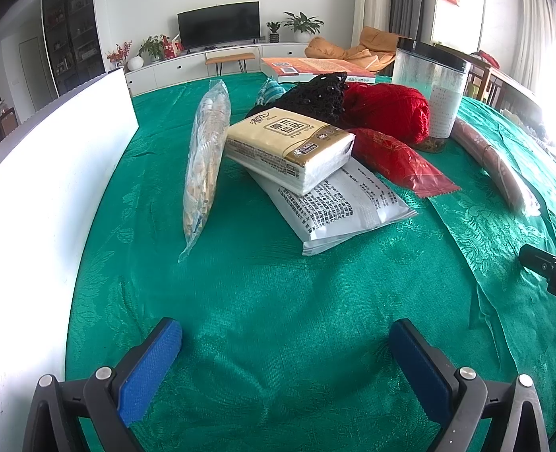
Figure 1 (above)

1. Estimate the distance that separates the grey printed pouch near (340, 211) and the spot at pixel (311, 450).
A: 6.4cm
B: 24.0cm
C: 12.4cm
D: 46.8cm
C
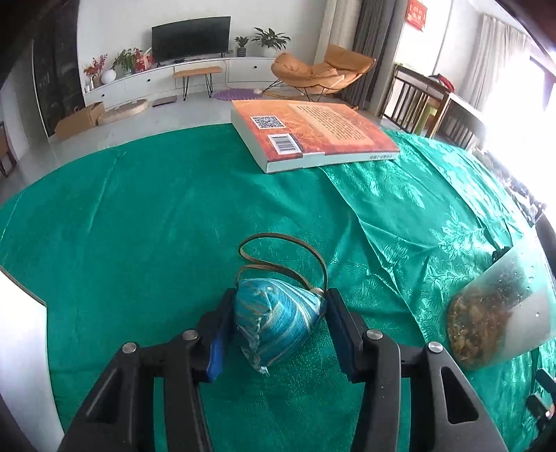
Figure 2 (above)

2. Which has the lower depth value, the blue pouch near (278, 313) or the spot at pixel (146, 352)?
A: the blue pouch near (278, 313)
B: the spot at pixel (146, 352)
B
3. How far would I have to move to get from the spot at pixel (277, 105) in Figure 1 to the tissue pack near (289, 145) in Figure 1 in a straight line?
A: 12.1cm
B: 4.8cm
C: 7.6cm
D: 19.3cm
C
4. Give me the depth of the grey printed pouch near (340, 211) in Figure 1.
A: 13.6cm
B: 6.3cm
A
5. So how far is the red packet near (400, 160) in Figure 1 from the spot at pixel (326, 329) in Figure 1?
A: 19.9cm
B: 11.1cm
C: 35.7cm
B
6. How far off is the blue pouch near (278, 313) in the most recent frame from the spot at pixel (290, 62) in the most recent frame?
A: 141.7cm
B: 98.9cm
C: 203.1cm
C
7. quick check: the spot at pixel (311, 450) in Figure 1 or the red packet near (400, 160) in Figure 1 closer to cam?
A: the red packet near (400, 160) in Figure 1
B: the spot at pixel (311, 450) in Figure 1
B
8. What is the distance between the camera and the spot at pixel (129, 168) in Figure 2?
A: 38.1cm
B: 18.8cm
B
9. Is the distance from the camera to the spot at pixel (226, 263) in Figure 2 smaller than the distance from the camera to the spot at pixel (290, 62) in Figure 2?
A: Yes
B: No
A
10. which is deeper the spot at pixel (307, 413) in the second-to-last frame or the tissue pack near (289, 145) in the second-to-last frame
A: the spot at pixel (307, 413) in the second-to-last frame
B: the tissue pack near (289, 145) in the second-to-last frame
B
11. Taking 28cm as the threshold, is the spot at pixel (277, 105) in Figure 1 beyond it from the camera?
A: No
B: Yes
A
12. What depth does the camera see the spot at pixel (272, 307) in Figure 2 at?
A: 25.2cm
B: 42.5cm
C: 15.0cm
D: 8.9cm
D
